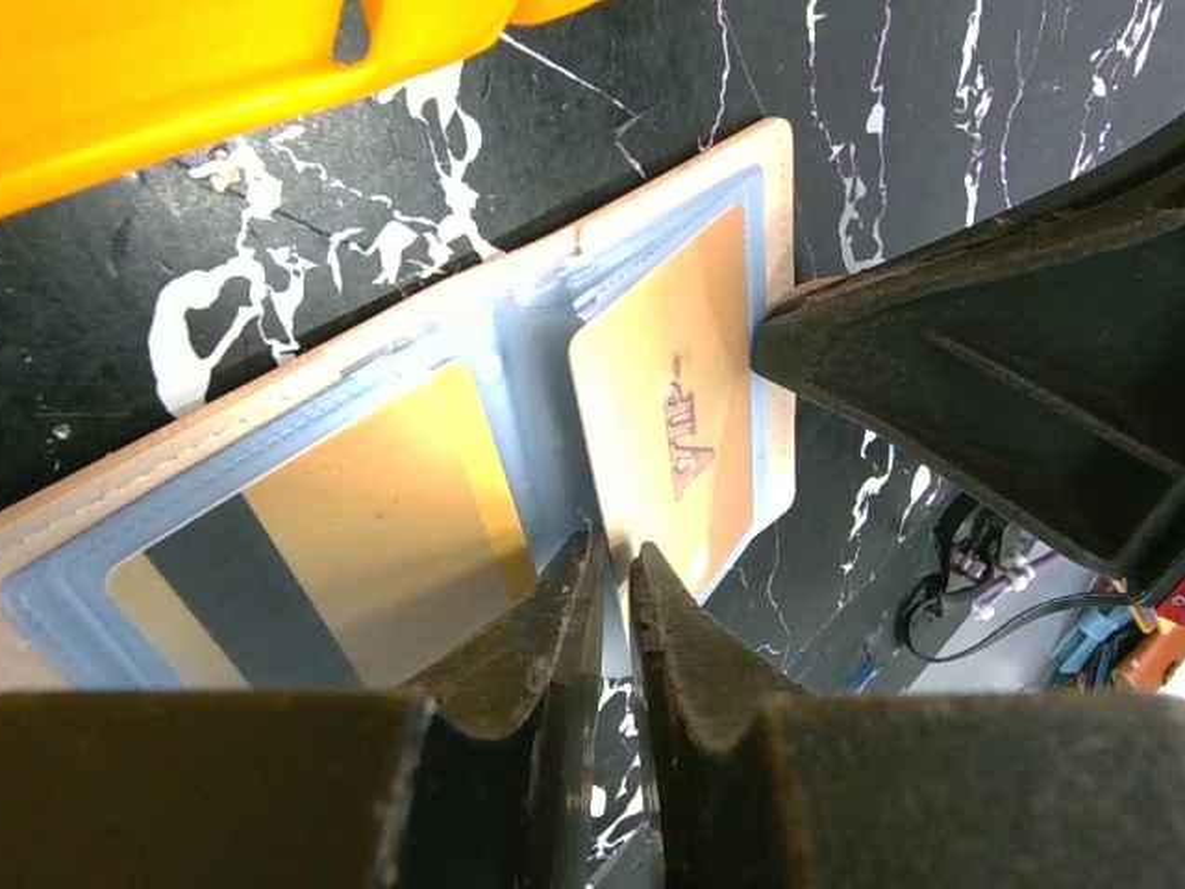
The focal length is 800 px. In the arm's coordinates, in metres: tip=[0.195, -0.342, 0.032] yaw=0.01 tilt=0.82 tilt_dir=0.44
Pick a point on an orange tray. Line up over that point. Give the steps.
Orange tray: at (24, 97)
Spot straight below the gripper: (602, 541)
Offset right in the picture ≈ -0.069 m
Offset up in the picture ≈ 0.087 m
Picture right, in the arm's axes = (cos(yaw), sin(yaw)) = (cos(0.01), sin(0.01)) = (1.000, 0.010)
Picture up, in the arm's axes = (-sin(yaw), cos(yaw)) = (-0.010, 1.000)
Move = offset right * picture right + offset up * picture up = -0.069 * (1.000, 0.010) + 0.087 * (-0.010, 1.000) = (-0.070, 0.086) m
New position = tip + move = (0.195, -0.342) + (-0.070, 0.086) = (0.125, -0.256) m
Distance to move = sqrt((-0.070)^2 + 0.086^2) = 0.111 m
Already lined up (within 0.02 m)? 0.111 >= 0.02, so no
